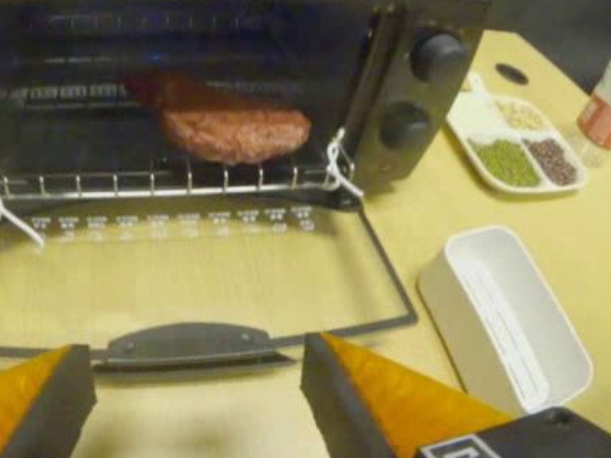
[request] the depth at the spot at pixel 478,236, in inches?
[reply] 13.1 in
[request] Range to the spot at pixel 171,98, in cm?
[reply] 29.0 cm
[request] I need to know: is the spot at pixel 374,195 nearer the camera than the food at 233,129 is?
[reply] No
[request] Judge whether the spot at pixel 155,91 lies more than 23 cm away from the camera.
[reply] Yes
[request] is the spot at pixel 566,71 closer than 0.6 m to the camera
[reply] No
